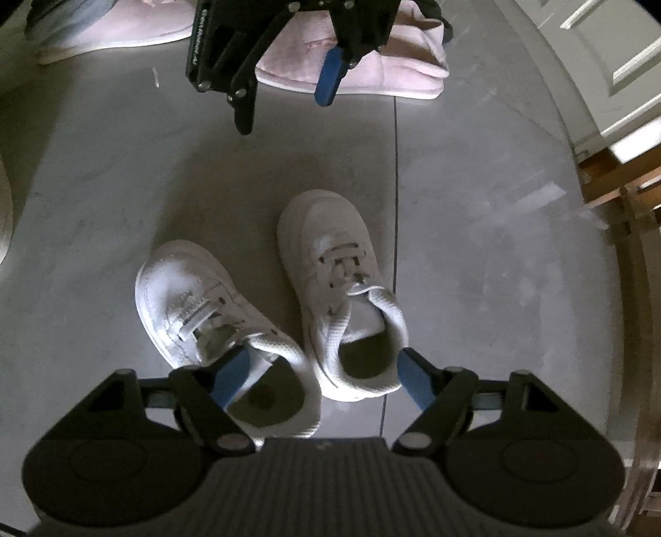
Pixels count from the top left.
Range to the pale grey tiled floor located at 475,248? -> The camera is 27.9 cm from the pale grey tiled floor located at 475,248.
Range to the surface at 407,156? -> The camera is 28.2 cm from the surface at 407,156.
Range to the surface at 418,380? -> The camera is 10.2 cm from the surface at 418,380.
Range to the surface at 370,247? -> The camera is 20.8 cm from the surface at 370,247.
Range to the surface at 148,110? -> The camera is 22.0 cm from the surface at 148,110.
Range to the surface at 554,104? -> The camera is 46.7 cm from the surface at 554,104.
